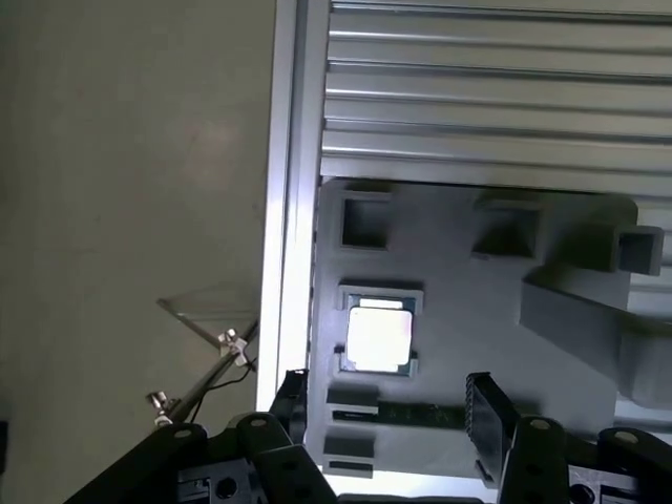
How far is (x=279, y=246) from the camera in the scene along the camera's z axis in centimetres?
28.9

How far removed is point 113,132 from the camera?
106.9 centimetres

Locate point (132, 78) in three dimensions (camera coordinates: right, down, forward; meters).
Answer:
(-0.524, -0.461, 1.058)

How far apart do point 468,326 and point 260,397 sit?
156 millimetres

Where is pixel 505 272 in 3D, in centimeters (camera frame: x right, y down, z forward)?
(11.5, 1.1, 27.8)

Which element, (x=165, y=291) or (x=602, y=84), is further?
(x=165, y=291)

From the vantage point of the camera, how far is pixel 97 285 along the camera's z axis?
1093 millimetres

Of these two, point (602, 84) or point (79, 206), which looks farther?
point (79, 206)

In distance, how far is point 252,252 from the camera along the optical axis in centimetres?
106.8

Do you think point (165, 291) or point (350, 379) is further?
point (165, 291)

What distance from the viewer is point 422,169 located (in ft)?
0.923

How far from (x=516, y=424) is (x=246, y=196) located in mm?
1016

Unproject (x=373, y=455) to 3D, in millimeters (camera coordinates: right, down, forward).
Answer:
(25, 132, 274)

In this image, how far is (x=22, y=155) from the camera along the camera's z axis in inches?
42.60

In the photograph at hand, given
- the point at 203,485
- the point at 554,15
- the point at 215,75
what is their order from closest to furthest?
the point at 203,485 → the point at 554,15 → the point at 215,75

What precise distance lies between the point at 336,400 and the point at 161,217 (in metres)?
0.944

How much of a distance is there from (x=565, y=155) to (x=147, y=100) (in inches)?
42.00

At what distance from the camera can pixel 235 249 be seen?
107.0 cm

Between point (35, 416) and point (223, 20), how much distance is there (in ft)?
3.864

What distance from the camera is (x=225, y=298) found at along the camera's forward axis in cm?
107.9

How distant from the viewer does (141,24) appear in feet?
3.437

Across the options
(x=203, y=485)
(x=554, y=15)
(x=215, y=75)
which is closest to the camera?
(x=203, y=485)

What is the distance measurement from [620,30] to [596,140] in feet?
0.234
